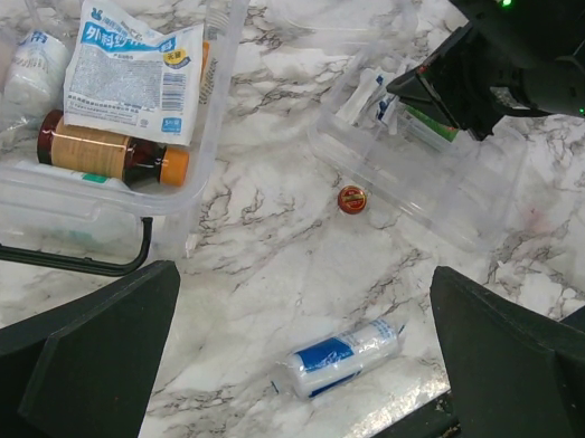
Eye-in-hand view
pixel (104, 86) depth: 32.0 cm
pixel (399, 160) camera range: 43.2 cm
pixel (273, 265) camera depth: 35.9 cm
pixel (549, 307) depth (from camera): 40.6 cm
